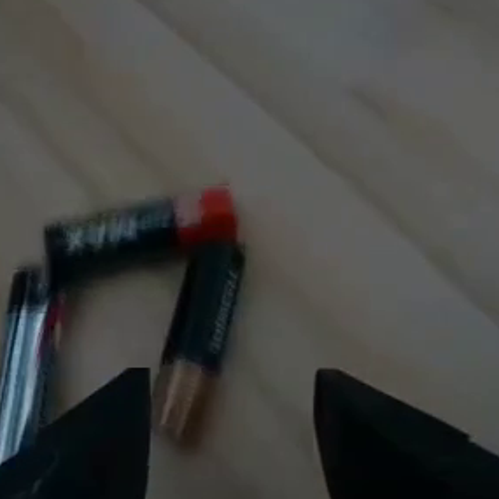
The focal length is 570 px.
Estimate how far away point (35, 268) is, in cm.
14.4
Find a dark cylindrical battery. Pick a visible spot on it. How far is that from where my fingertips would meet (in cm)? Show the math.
Where the fingertips would meet: pixel (234, 389), depth ≈ 10.9 cm
Dark cylindrical battery: pixel (195, 340), depth ≈ 13.0 cm
Forward = object depth - fingertip depth = 13.0 - 10.9 = 2.1 cm
Right of the fingertips ≈ -0.7 cm
Down from the fingertips ≈ -0.8 cm
Total distance = √(forward² + right² + down²) = √(2.1² + (-0.7)² + (-0.8)²) = 2.4 cm
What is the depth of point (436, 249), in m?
0.143
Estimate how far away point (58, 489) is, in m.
0.061
